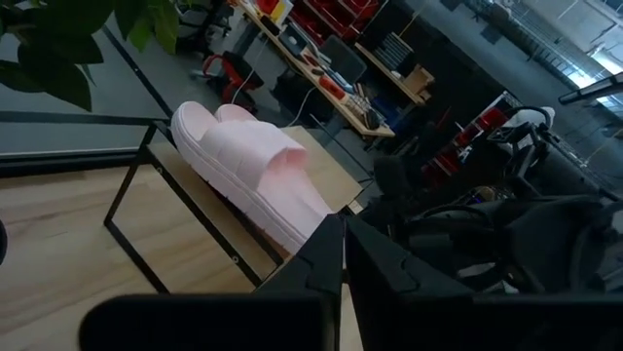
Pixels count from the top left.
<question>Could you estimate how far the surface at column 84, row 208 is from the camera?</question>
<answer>Roughly 41.3 cm.</answer>
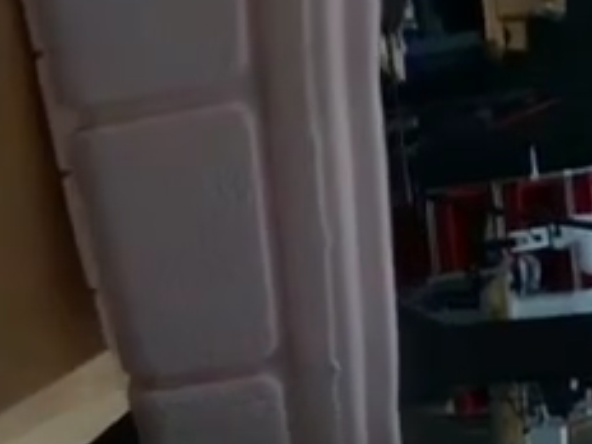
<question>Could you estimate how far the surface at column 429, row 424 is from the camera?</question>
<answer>Roughly 9.7 cm.</answer>
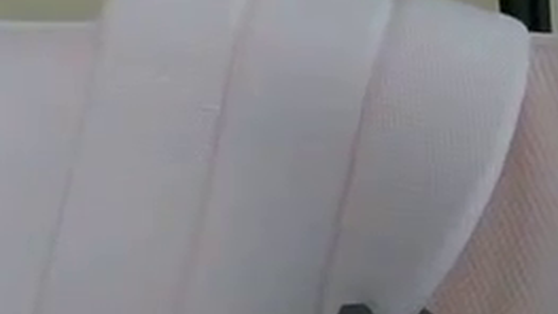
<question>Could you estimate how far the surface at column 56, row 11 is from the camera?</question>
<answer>Roughly 35.3 cm.</answer>
